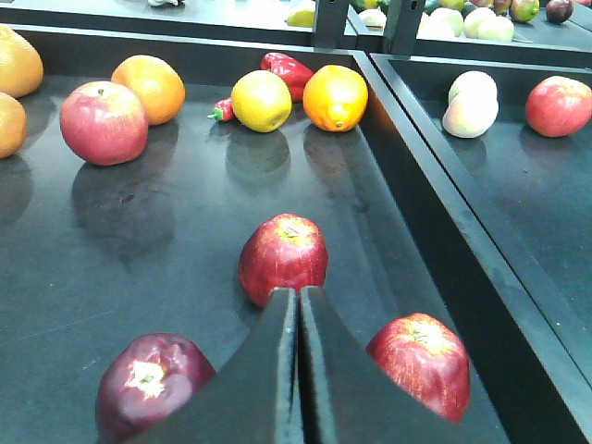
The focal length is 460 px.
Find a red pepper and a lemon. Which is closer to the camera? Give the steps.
Red pepper: at (294, 73), depth ≈ 72.5 cm
Lemon: at (260, 96), depth ≈ 61.5 cm
Depths: 61.5 < 72.5
Closer: lemon
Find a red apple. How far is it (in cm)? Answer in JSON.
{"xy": [416, 349], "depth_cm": 29.3}
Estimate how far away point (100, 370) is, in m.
0.342
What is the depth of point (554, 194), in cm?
61.4
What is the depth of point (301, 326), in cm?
10.2
